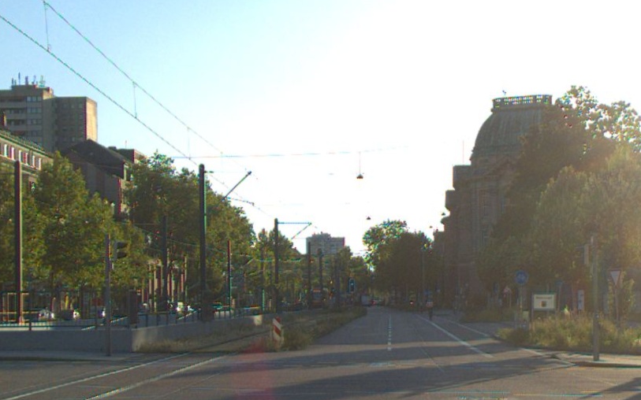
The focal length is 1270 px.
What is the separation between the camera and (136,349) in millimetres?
39704

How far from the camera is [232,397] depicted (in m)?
20.8

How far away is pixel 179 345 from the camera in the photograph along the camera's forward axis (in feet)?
138

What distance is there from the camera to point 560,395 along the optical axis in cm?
2070

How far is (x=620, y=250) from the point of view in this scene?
4986cm

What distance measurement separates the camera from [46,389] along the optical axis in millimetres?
24035

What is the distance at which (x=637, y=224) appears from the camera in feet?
161

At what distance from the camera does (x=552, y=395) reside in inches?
808
